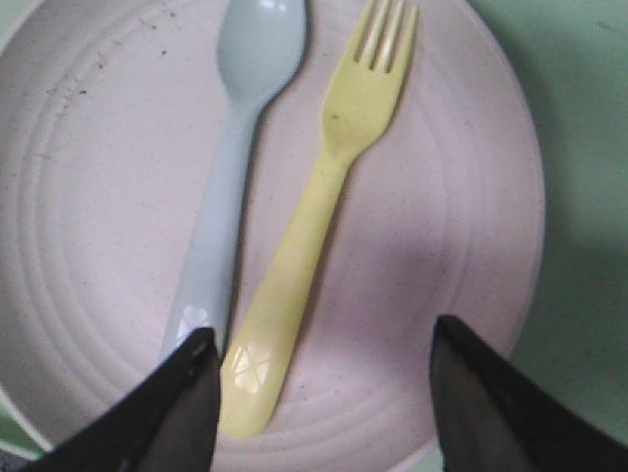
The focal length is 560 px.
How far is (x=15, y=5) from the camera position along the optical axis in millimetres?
222

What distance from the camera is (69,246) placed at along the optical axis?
207mm

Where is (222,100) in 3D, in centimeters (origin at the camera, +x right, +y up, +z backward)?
(-3.4, 5.0, -20.5)

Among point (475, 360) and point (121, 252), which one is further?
point (121, 252)

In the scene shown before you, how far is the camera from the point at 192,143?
0.21 m

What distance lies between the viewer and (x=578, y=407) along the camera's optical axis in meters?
0.19

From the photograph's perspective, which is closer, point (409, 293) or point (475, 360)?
point (475, 360)

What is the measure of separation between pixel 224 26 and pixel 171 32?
0.02 metres

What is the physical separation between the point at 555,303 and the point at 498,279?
0.03 metres

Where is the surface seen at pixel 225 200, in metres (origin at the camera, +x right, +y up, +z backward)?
(-0.031, 0.012, -0.197)

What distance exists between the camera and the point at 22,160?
0.20 metres

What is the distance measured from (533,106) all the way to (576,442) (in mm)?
153

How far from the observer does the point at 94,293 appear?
206mm

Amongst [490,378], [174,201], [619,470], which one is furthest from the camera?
[174,201]

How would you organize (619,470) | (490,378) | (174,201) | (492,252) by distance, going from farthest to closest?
(174,201), (492,252), (490,378), (619,470)

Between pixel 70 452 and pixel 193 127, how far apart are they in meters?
0.15

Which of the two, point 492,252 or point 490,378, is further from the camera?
point 492,252

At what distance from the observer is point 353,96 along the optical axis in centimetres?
19.5

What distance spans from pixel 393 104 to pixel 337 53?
1.13 inches

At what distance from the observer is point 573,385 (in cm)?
19.3

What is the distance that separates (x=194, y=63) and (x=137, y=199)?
5.5cm

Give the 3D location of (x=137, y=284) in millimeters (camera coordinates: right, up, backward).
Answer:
(-64, -17, -206)

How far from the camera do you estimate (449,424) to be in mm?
102
